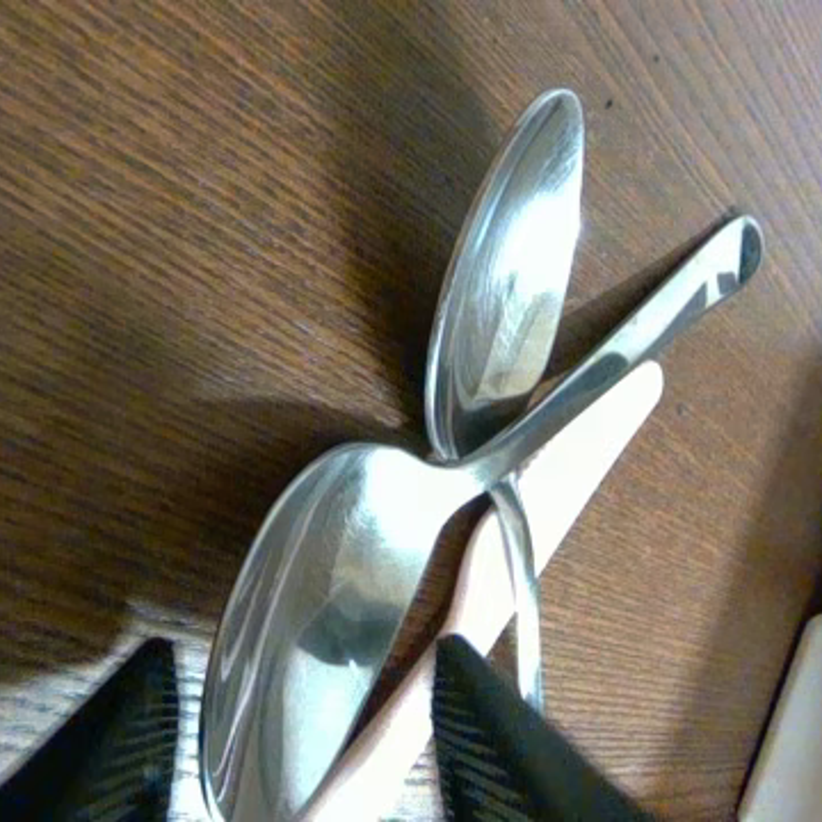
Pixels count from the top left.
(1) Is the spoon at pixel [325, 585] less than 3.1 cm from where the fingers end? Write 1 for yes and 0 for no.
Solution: 1
